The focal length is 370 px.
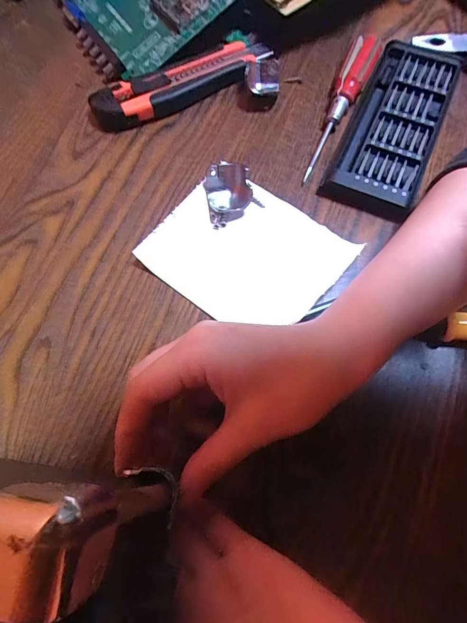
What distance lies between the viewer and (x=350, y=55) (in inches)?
12.15

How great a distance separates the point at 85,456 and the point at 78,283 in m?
0.117

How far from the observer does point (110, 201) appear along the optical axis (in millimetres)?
290

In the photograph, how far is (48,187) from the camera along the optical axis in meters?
0.294

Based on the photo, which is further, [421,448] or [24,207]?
[24,207]

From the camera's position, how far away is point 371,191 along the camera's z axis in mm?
271

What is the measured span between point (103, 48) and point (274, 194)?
0.675 feet

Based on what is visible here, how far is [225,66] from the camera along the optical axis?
31.8cm

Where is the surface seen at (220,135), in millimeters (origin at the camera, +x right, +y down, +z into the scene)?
(-11, -147, 309)

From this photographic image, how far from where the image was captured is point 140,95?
302 mm

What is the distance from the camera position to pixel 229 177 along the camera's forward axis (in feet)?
0.915

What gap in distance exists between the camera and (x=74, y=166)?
0.301m

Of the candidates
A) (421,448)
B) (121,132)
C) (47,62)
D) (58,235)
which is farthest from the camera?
(47,62)

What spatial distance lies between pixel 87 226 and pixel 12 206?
6.2 cm

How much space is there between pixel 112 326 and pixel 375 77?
0.296 m

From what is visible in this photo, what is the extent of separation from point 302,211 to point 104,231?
0.151 m

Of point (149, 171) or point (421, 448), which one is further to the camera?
point (149, 171)

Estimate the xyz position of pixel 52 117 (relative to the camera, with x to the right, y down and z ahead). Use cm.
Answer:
(-15.5, -16.6, 31.8)

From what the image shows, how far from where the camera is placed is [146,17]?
0.331 meters

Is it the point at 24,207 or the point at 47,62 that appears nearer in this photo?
the point at 24,207

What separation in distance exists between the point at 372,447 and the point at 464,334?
0.091m

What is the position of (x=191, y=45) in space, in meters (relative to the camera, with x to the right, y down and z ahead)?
(-0.036, -0.226, 0.315)

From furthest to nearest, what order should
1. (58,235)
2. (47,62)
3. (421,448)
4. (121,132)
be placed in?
(47,62), (121,132), (58,235), (421,448)
